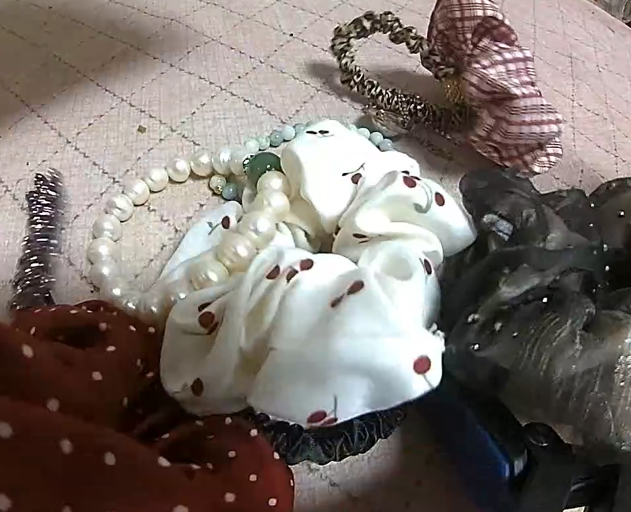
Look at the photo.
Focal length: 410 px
What is the distance between the camera and pixel (76, 22)?
Answer:
~199 millimeters
Pixel (566, 62) — depth?
Answer:
~254 millimeters
Tell me how far into the scene the red plaid scrunchie @ (496, 78) sits, measured from the camera.
Answer:
~134 millimeters
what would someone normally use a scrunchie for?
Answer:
It's used to tie hair back.
Is the white cherry-print scrunchie @ (310, 290) nearer to the camera than pixel (333, 239), or the other way round?
Answer:
The white cherry-print scrunchie @ (310, 290)
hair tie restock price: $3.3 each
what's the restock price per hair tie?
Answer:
$3.3 each
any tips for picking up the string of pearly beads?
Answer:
lift gently, don't tug the string
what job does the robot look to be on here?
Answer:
sorting or picking up hair accessories
